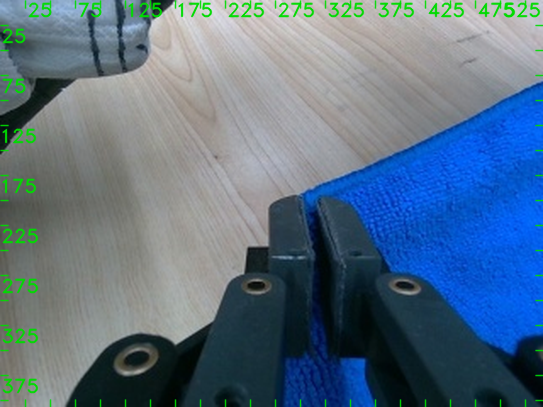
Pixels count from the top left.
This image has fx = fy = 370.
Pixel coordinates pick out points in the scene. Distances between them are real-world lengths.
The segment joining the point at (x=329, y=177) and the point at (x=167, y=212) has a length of 8.4 cm.
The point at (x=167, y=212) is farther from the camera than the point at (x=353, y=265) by 10.6 cm.
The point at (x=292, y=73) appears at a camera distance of 23.9 cm.
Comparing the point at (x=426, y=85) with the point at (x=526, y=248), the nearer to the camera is the point at (x=526, y=248).
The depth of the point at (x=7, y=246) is 17.2 cm.
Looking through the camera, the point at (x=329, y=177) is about 19.2 cm away.
